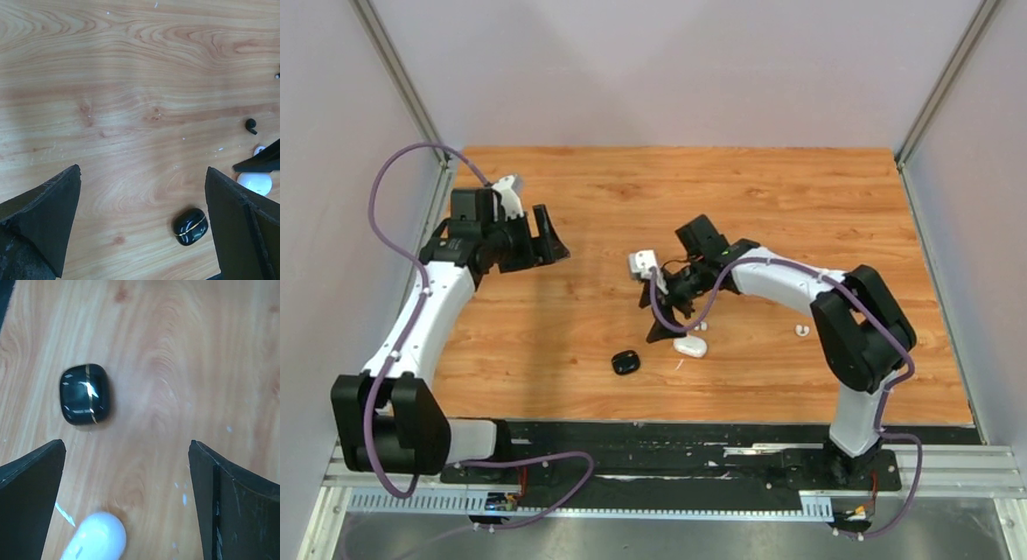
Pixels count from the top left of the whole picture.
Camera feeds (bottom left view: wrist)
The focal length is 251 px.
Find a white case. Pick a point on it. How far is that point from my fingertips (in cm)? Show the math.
Where the fingertips would meet: pixel (123, 448), depth ~ 14.9 cm
White case: pixel (95, 539), depth ~ 19.1 cm
Ahead = object depth - fingertip depth = 19.1 - 14.9 = 4.2 cm
Right of the fingertips ~ -2.3 cm
Down from the fingertips ~ 7.5 cm
Straight-line distance = sqrt(ahead**2 + right**2 + down**2) = sqrt(4.2**2 + (-2.3)**2 + 7.5**2) = 8.9 cm
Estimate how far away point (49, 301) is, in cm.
25.2
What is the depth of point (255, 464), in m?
0.21
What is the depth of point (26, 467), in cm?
10.3
